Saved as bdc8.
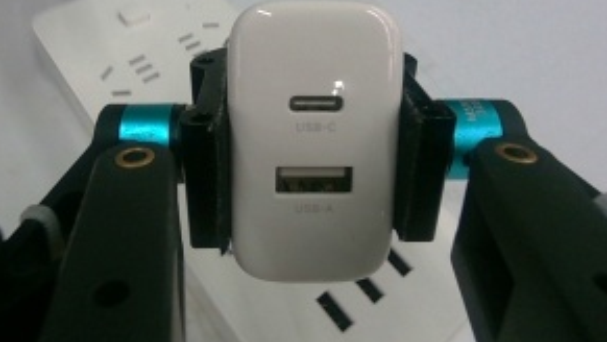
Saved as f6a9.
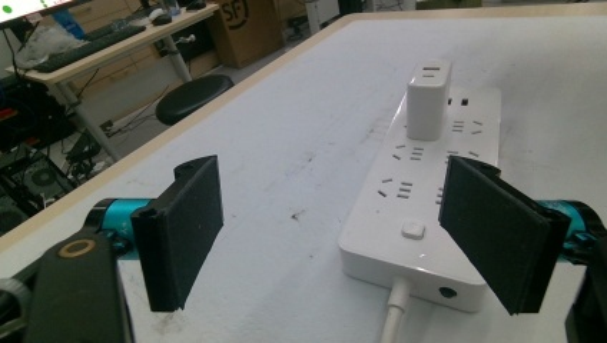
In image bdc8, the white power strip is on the left.
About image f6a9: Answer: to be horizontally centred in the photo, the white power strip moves left.
